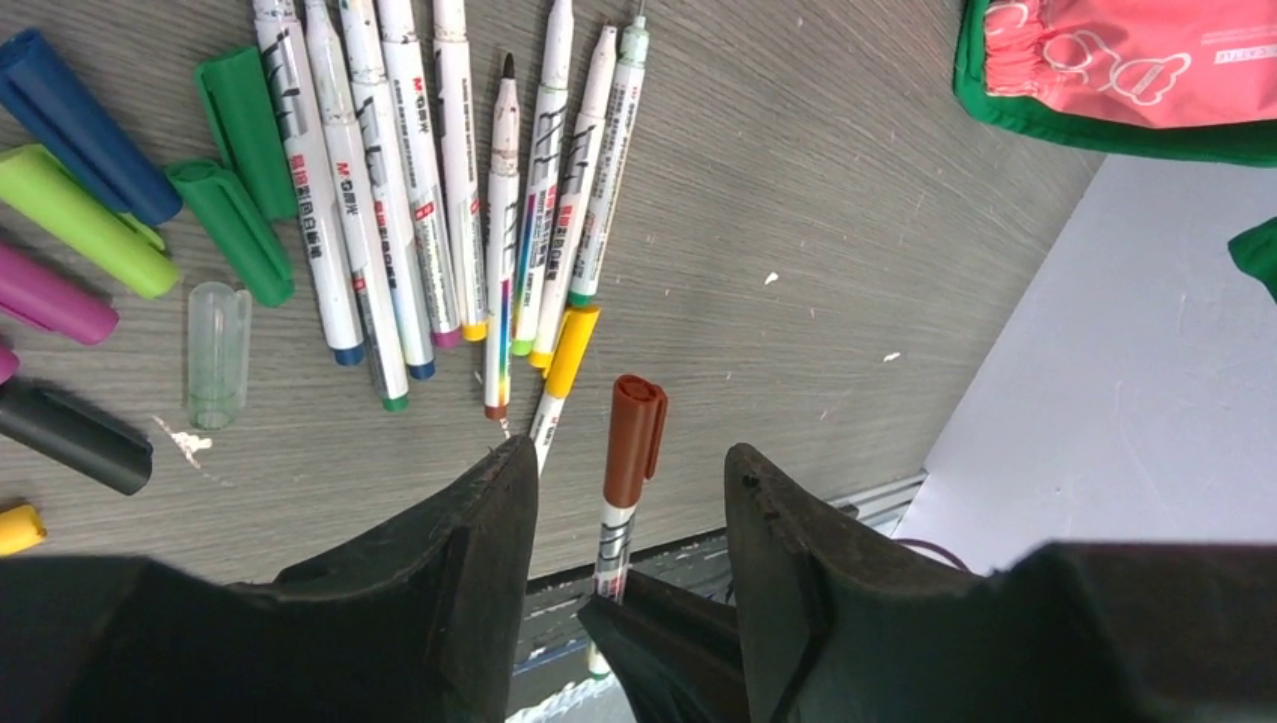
3D dist the purple cap seen at (41, 297) to the brown cap seen at (640, 399):
5 inches
deeper of the yellow cap seen at (579, 317) and the brown cap seen at (640, 399):
the yellow cap
the green cap seen at (228, 74) / the yellow cap seen at (579, 317) distance:
6 inches
